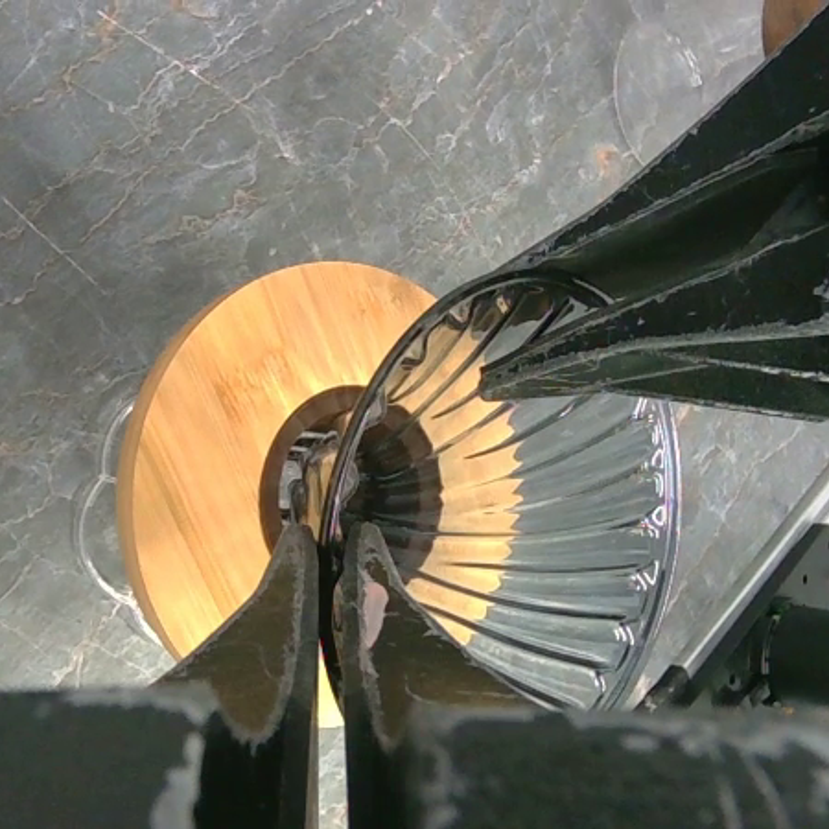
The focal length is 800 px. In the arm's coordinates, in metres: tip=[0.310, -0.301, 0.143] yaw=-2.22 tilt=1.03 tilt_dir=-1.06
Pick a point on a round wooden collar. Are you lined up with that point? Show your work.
Round wooden collar: at (223, 396)
Going straight down, the gripper lands at: (230, 528)
Error right in the picture ≈ -0.002 m
Error up in the picture ≈ 0.031 m
Picture right, in the arm's axes = (cos(yaw), sin(yaw)) = (cos(-2.22), sin(-2.22)) = (-0.605, -0.797)
Picture up, in the arm's axes = (-sin(yaw), cos(yaw)) = (0.797, -0.605)
Move = error right × picture right + error up × picture up = -0.002 × (-0.605, -0.797) + 0.031 × (0.797, -0.605) = (0.026, -0.017) m
Target = tip + move = (0.310, -0.301) + (0.026, -0.017) = (0.336, -0.318) m
Length of the move = √(0.026² + (-0.017)²) = 0.031 m
Lined up (within 0.02 m)? 0.031 ≥ 0.02, so no
